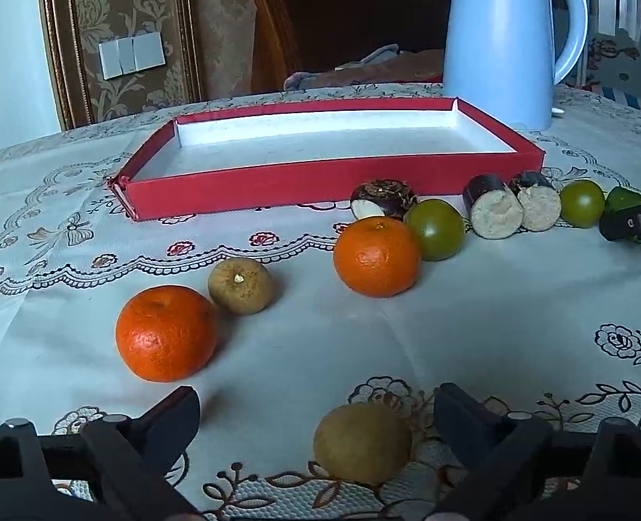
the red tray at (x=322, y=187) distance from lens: 0.310 metres.
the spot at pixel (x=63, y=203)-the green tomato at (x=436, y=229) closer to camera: The green tomato at (x=436, y=229).
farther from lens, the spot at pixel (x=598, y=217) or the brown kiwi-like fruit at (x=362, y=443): The spot at pixel (x=598, y=217).
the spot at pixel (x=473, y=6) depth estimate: 0.457 metres.
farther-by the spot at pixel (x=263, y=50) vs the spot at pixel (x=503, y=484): 1.178 metres.
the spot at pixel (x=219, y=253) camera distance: 0.270 metres.
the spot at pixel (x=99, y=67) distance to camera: 0.873 metres.
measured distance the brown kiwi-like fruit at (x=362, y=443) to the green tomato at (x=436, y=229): 0.141 metres.
